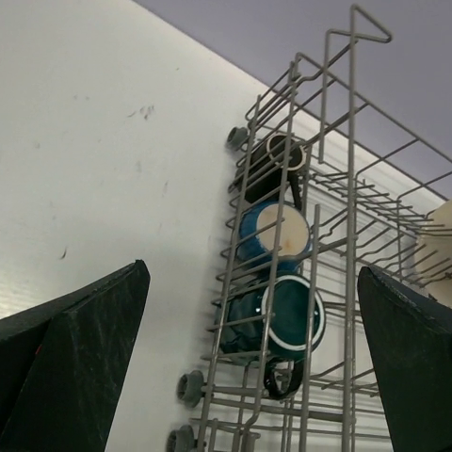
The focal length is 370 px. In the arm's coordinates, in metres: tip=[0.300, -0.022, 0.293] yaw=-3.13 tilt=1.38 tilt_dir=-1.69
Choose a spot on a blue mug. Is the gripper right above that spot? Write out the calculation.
Blue mug: at (294, 240)
Spot straight below the gripper: (97, 350)
Error right in the picture ≈ 0.154 m
Error up in the picture ≈ 0.117 m
Picture right, in the arm's axes = (cos(yaw), sin(yaw)) = (cos(-3.13), sin(-3.13)) = (-1.000, -0.012)
Picture up, in the arm's axes = (-sin(yaw), cos(yaw)) = (0.012, -1.000)
Move = error right · picture right + error up · picture up = 0.154 · (-1.000, -0.012) + 0.117 · (0.012, -1.000) = (-0.153, -0.119) m
Goal = tip + move = (0.300, -0.022) + (-0.153, -0.119) = (0.147, -0.141) m
Distance to move = √((-0.153)² + (-0.119)²) = 0.194 m
Lined up (within 0.02 m)? 0.194 ≥ 0.02, so no
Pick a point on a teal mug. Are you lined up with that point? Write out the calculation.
Teal mug: at (288, 330)
Spot straight below the gripper: (97, 350)
Error right in the picture ≈ 0.132 m
Error up in the picture ≈ 0.016 m
Picture right, in the arm's axes = (cos(yaw), sin(yaw)) = (cos(-3.13), sin(-3.13)) = (-1.000, -0.012)
Picture up, in the arm's axes = (-sin(yaw), cos(yaw)) = (0.012, -1.000)
Move = error right · picture right + error up · picture up = 0.132 · (-1.000, -0.012) + 0.016 · (0.012, -1.000) = (-0.132, -0.018) m
Goal = tip + move = (0.300, -0.022) + (-0.132, -0.018) = (0.168, -0.040) m
Distance to move = √((-0.132)² + (-0.018)²) = 0.133 m
Lined up (within 0.02 m)? 0.133 ≥ 0.02, so no
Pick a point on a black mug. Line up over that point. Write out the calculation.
Black mug: at (266, 154)
Spot straight below the gripper: (97, 350)
Error right in the picture ≈ 0.109 m
Error up in the picture ≈ 0.205 m
Picture right, in the arm's axes = (cos(yaw), sin(yaw)) = (cos(-3.13), sin(-3.13)) = (-1.000, -0.012)
Picture up, in the arm's axes = (-sin(yaw), cos(yaw)) = (0.012, -1.000)
Move = error right · picture right + error up · picture up = 0.109 · (-1.000, -0.012) + 0.205 · (0.012, -1.000) = (-0.107, -0.206) m
Goal = tip + move = (0.300, -0.022) + (-0.107, -0.206) = (0.193, -0.228) m
Distance to move = √((-0.107)² + (-0.206)²) = 0.232 m
Lined up before the move (within 0.02 m)? 0.232 ≥ 0.02, so no
